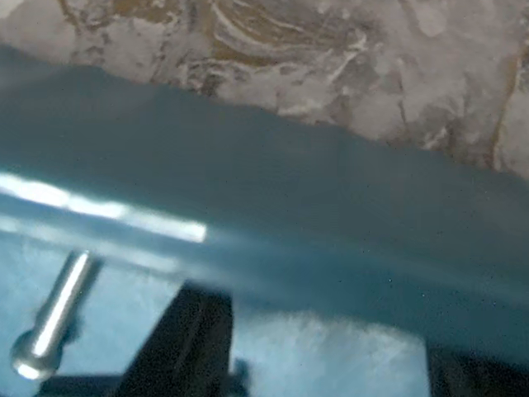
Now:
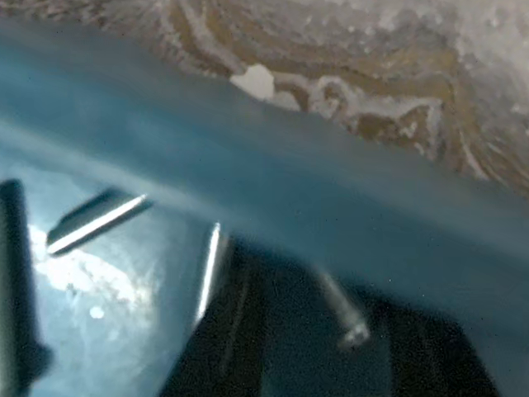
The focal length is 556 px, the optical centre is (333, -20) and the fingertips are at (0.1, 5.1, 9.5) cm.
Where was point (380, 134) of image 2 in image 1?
[135, 10]
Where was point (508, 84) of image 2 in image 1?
out of view
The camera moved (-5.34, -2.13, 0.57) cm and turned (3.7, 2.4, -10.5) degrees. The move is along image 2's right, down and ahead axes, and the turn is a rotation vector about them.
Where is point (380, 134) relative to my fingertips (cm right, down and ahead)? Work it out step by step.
Match in image 1: (135, 10)
Lens distortion: small
With the camera's turn undone = (135, 10) rotated by (-3.7, -2.4, 10.5) degrees = (102, 7)
Shift in x = 102 − 380 = -278 px
Pixels from centre = 102 − 333 = -231 px
Depth = (focal length × move right − pixels from centre × move ahead) / shift = (556 × (-5.34) − (-231) × 0.57) / (-278) = (-2969.04 − (-131.67)) / (-278) = -2837.37 / (-278) = 10.2 cm
Right of the camera = (x − centre x) × depth / focal length = (380 − 333) × 10.2 / 556 = 0.9 cm
Down from the camera = (y − centre y) × depth / focal length = (134 − (-20)) × 10.2 / 556 = 2.8 cm
Offset = (right, down, depth) − fingertips = (0.9, 2.8, 10.2) − (0.1, 5.1, 9.5) = (0.8, -2.3, 0.7) cm
Between the fingers? no
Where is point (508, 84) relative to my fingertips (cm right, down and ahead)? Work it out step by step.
Match in image 1: out of view, so can't triangulate
Depth ≈ 10.2 cm
Right of the camera = (x − centre x) × depth / focal length = (508 − 333) × 10.2 / 556 = 3.2 cm
Down from the camera = (y − centre y) × depth / focal length = (84 − (-20)) × 10.2 / 556 = 1.9 cm
Offset = (right, down, depth) − fingertips = (3.2, 1.9, 10.2) − (0.1, 5.1, 9.5) = (3.1, -3.2, 0.7) cm
Between the fingers? no
